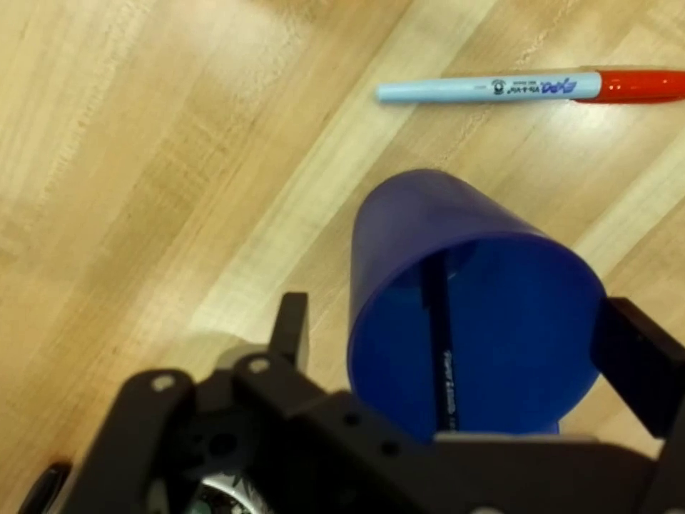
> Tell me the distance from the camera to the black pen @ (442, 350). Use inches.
7.3 inches
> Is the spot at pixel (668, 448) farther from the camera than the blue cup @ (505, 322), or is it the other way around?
The blue cup @ (505, 322)
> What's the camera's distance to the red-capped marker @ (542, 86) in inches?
8.2 inches
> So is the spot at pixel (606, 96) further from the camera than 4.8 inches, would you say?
Yes
